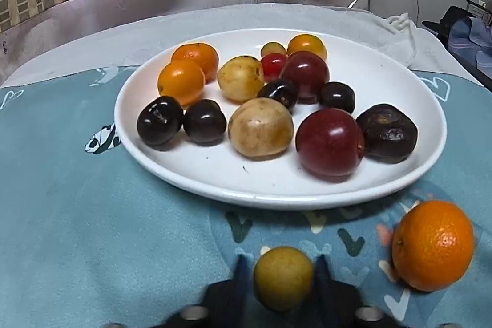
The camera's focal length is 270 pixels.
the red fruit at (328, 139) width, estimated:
3.8 cm
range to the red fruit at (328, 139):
13.9 cm
